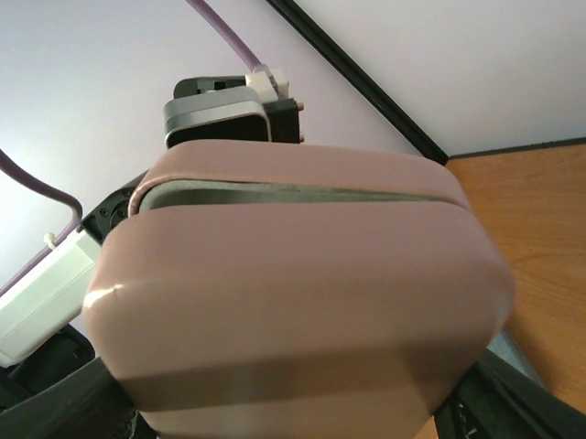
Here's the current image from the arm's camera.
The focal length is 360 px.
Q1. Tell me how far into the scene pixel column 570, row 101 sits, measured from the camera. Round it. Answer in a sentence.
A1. The distance between the lens and pixel column 570, row 101 is 50 cm.

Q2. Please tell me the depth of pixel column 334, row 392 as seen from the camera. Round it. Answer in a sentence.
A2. Pixel column 334, row 392 appears at a camera distance of 7 cm.

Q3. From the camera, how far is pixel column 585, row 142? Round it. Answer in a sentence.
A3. The camera is separated from pixel column 585, row 142 by 51 cm.

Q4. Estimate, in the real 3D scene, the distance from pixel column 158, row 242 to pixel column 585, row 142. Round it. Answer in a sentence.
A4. In the real scene, pixel column 158, row 242 and pixel column 585, row 142 are separated by 65 cm, point to point.

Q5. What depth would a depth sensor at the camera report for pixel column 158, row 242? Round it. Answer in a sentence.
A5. In camera coordinates, pixel column 158, row 242 has a depth of 5 cm.

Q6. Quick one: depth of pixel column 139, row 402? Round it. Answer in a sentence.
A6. Measured from the camera, pixel column 139, row 402 is 6 cm away.

